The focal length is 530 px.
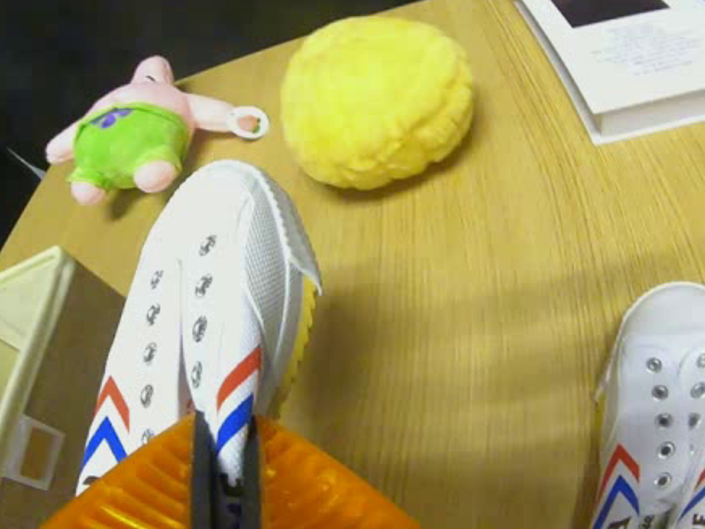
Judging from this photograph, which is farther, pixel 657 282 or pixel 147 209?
pixel 147 209

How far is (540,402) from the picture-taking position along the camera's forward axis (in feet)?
0.96

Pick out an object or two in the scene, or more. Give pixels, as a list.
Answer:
- held shoe (214, 295)

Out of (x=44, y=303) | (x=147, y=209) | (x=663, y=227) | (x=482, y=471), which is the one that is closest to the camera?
(x=44, y=303)

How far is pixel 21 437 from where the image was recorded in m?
0.20

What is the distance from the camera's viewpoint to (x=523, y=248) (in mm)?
360

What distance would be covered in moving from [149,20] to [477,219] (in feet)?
2.31

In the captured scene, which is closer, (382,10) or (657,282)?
(657,282)

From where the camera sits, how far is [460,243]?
0.38 m

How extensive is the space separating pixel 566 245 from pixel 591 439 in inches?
5.92

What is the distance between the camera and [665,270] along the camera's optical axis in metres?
0.30

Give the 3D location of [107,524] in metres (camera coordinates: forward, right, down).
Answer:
(0.085, -0.043, 0.061)

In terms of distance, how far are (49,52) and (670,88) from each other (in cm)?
101.2

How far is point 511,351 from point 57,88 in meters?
1.02

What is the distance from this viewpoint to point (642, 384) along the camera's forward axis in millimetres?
233

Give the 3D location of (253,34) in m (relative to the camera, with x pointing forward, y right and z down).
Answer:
(0.763, -0.146, -0.419)

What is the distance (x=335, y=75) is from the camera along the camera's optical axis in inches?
14.58

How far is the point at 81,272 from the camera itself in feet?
0.87
